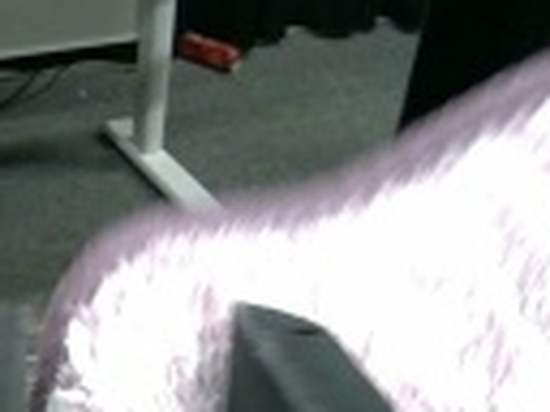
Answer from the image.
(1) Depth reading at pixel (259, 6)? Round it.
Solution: 2.4 m
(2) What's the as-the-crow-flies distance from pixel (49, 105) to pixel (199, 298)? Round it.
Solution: 1.9 m
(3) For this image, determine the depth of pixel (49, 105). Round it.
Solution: 2.0 m
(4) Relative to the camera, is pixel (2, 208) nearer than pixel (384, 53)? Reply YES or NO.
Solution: YES
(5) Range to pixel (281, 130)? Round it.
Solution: 2.1 m
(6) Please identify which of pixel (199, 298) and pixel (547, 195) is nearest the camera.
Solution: pixel (199, 298)
